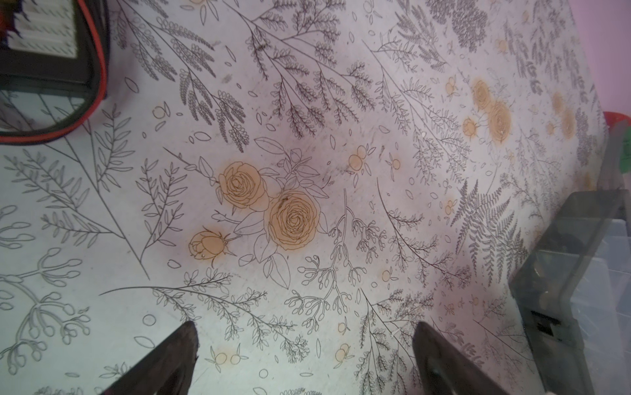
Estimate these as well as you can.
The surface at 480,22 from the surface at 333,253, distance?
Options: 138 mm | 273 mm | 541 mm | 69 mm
273 mm
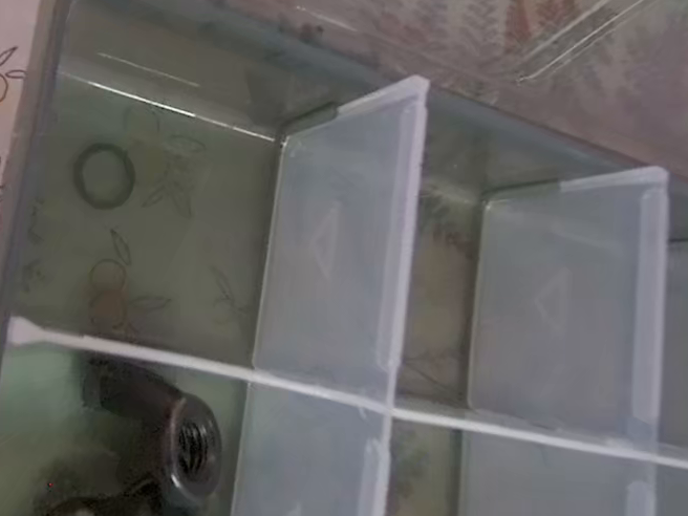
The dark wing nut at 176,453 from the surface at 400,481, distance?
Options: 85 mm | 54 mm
85 mm
